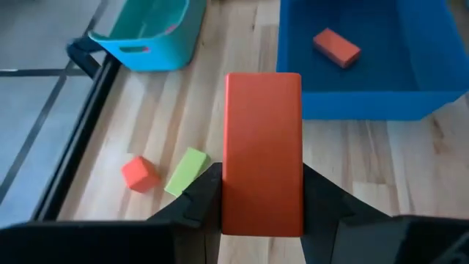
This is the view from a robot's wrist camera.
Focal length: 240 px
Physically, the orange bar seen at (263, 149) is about 6.1 cm in length.
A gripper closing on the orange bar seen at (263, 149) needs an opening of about 2.9 cm.
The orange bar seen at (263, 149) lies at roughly 8.8 cm from the camera.
